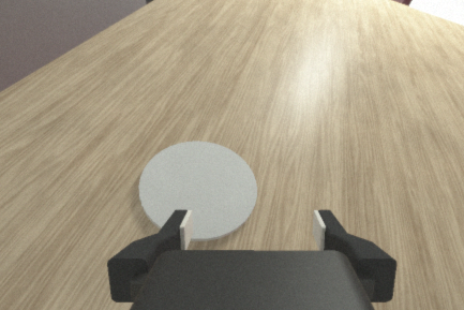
TCP aim correction toward the spot at pixel (373, 225) = right: 4.1 inches, then down: 1.7 inches
fingertips to the coaster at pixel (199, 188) = 2.9 inches
fingertip centering move for the spot at pixel (1, 191) = left: 6.6 inches, then up: 0.3 inches
the spot at pixel (1, 191) approach-axis distance ahead of gripper = 1.2 inches
